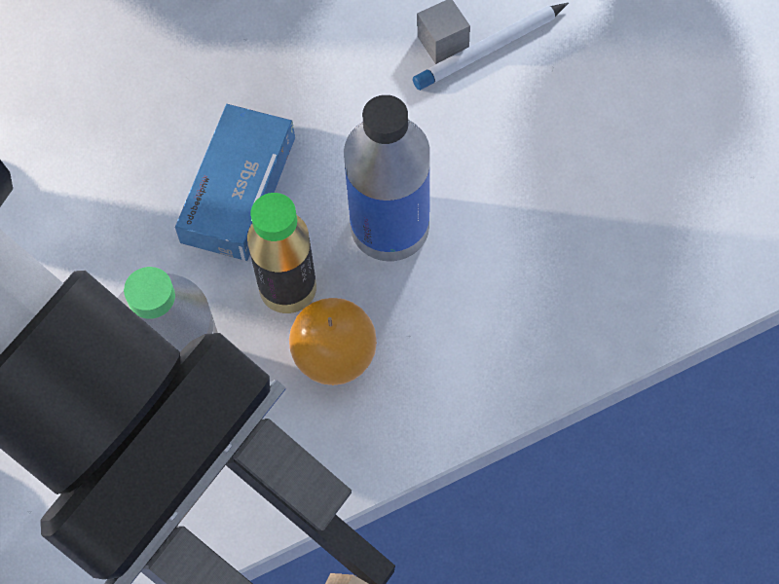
- the cube at (443,30) camera range: 111.7 cm
- depth of the bottle at (388,181): 96.5 cm
- range to the spot at pixel (19,414): 53.2 cm
- the bottle at (388,181) to the spot at pixel (645,316) straight line: 22.2 cm
- the marker at (487,46) distance to camera: 113.3 cm
- farther item, the spot at pixel (645,316) vs the spot at pixel (660,467): the spot at pixel (660,467)
- camera range to the spot at pixel (204,225): 105.1 cm
